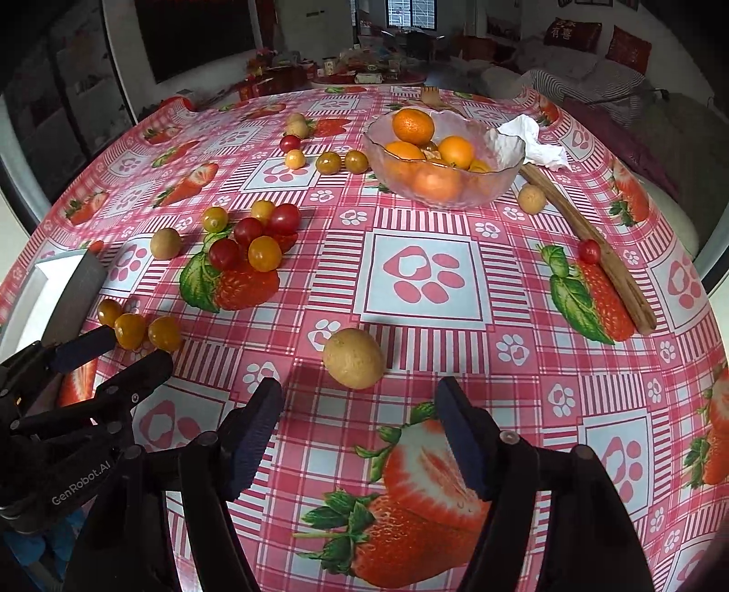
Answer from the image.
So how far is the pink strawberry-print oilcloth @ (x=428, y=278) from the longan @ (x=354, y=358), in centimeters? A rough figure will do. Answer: 7 cm
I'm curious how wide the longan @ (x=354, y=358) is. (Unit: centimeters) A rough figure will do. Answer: 3 cm
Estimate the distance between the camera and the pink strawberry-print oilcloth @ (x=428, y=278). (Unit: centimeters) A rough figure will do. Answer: 16 cm
